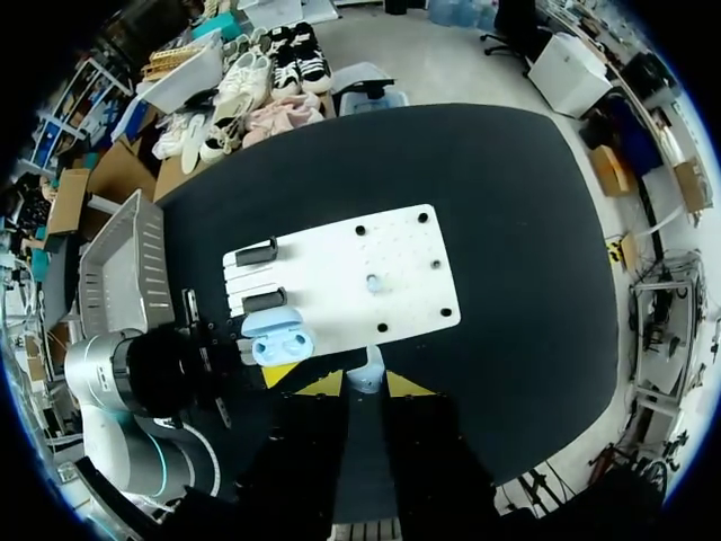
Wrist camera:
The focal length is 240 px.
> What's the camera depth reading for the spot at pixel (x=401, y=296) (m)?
0.284 metres or so.
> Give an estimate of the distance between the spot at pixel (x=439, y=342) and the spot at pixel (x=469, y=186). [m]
It comes to 0.221 metres.
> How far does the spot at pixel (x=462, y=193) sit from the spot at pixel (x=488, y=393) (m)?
I'd say 0.289 metres.
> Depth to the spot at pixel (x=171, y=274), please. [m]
Around 0.309 metres.
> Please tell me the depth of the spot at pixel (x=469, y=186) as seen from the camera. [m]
Roughly 0.298 metres from the viewpoint.
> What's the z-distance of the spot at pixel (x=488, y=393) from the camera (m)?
Roughly 0.282 metres from the viewpoint.
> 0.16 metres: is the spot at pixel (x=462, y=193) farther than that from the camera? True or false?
true
